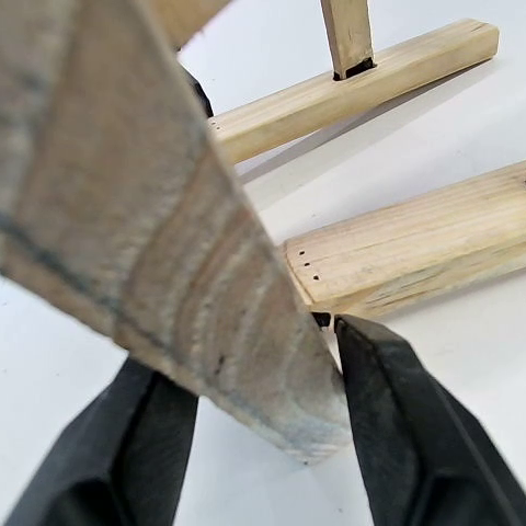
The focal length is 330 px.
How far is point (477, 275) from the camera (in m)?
0.122
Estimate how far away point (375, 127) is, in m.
0.230
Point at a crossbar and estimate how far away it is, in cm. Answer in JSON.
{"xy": [344, 33], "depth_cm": 21.2}
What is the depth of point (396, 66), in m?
0.225
